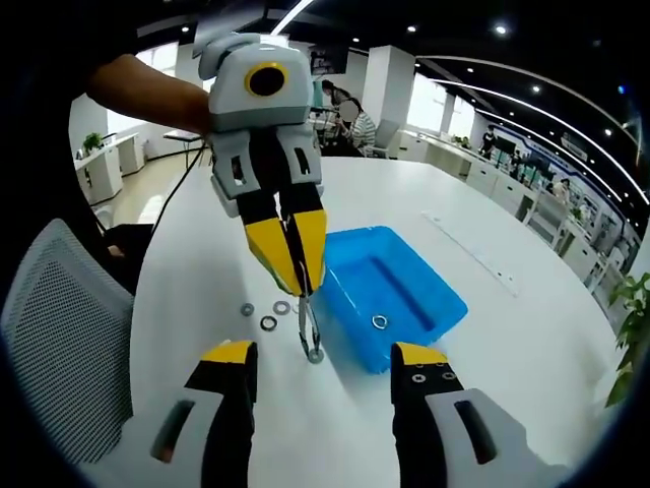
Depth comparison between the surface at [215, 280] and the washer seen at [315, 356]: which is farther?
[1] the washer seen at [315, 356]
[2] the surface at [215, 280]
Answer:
2
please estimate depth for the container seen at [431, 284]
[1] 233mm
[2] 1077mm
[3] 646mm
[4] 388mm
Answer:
1
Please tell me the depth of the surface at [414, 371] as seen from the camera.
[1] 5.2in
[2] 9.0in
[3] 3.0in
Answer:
3
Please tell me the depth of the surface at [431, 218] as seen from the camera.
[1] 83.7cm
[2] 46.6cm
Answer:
2
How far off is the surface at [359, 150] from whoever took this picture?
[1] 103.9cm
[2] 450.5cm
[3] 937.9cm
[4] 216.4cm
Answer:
4
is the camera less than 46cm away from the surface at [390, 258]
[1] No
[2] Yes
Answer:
2
